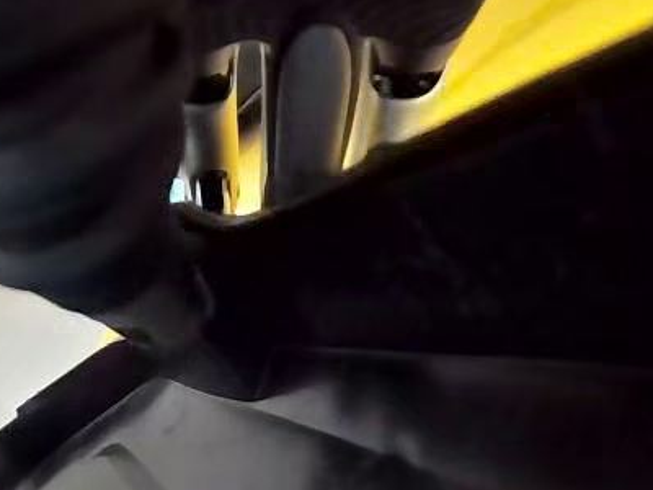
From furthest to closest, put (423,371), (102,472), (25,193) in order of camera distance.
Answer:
(102,472), (423,371), (25,193)

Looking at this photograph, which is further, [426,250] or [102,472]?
[102,472]

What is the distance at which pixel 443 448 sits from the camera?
0.072 metres

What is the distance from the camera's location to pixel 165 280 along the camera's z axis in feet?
0.273

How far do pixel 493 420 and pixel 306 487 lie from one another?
0.032m

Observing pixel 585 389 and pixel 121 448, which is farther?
pixel 121 448

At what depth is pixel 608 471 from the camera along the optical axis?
0.058 meters

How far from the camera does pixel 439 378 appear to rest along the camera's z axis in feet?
0.255

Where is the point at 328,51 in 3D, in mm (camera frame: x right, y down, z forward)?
(0, -35, 98)

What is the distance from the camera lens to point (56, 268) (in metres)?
0.070

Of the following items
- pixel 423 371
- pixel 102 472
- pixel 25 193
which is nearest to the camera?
pixel 25 193

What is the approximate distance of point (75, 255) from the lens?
0.227ft

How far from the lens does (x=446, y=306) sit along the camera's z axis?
0.244 feet

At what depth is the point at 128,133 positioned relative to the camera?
0.061m

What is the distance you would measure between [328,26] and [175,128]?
0.038 meters

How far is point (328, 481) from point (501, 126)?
0.184 ft

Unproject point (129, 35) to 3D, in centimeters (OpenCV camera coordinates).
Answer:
(-2.1, -2.2, 5.4)

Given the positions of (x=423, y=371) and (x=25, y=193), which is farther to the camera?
(x=423, y=371)

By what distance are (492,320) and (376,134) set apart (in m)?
0.060

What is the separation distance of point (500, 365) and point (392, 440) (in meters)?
0.019

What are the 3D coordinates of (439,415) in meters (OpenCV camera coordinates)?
(0.016, 0.024, 0.074)

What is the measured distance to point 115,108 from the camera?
2.28 inches

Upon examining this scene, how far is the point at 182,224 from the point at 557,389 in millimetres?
62
